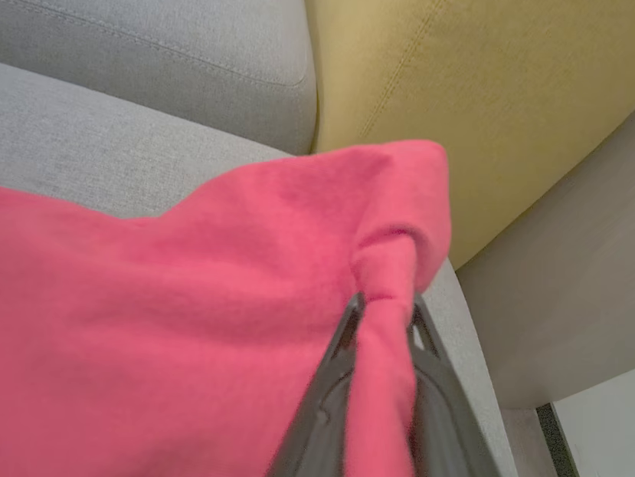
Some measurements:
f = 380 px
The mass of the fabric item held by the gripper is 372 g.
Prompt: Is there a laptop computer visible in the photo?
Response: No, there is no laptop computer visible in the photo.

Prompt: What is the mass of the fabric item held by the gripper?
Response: The mass of the fabric item held by the gripper is 372 g.

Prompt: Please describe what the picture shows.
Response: The picture shows a dark gripper pinching a pinkish-red piece of fabric above grey upholstered furniture, with a yellow upholstered section behind it.

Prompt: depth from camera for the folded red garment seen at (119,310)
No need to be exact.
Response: 151 mm

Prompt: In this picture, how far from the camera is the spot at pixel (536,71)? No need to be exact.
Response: 362 mm

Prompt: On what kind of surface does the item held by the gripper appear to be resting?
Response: It appears to be resting on a grey upholstered seat, such as that of a sofa.

